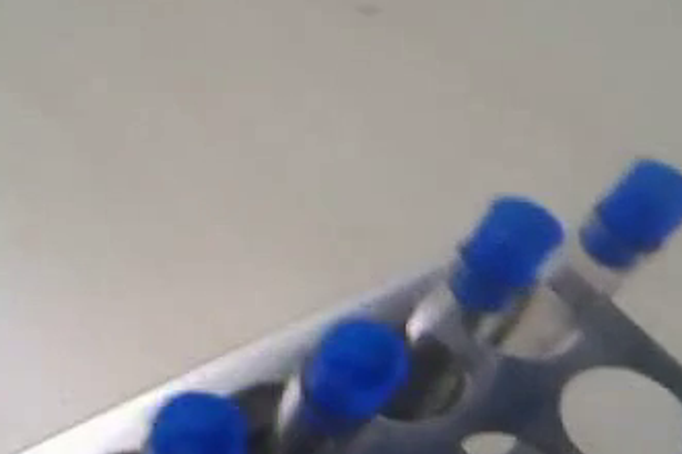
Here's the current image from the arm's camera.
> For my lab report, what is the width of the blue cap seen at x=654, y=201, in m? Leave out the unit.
0.011
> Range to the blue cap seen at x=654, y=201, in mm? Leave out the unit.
156
